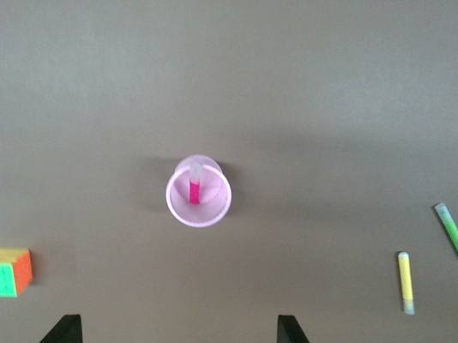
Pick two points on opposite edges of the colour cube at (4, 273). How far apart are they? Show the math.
Actual size ≈ 8.5 cm
Edge pixels: (4, 248), (4, 297)
Size in the image = 297 - 248 = 49 px
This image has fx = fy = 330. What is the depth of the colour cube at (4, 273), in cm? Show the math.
Depth = focal length × actual size / size in the image = 330 × 8.5 / 49 = 57.2 cm
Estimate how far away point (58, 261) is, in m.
0.60
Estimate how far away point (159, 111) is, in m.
0.52
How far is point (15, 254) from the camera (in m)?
0.57
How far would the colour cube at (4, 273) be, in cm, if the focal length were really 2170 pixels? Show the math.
Depth = focal length × actual size / size in the image = 2170 × 8.5 / 49 = 376.4 cm
